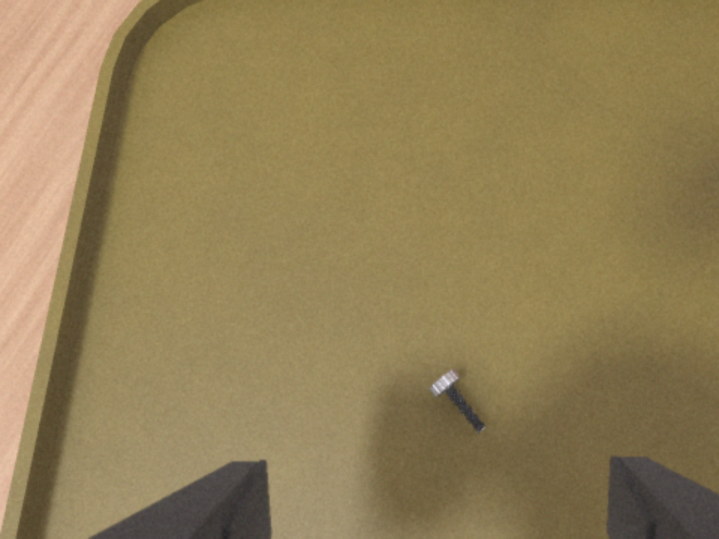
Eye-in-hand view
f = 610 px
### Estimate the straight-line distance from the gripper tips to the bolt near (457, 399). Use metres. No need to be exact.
0.05 m.

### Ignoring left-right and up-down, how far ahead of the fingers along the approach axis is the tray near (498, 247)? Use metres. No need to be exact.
0.08 m.

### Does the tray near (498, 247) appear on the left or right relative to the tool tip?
Right.

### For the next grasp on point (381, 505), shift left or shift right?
Left.

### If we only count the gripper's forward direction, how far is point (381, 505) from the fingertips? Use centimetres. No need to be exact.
4 cm.

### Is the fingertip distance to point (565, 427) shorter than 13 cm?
Yes.

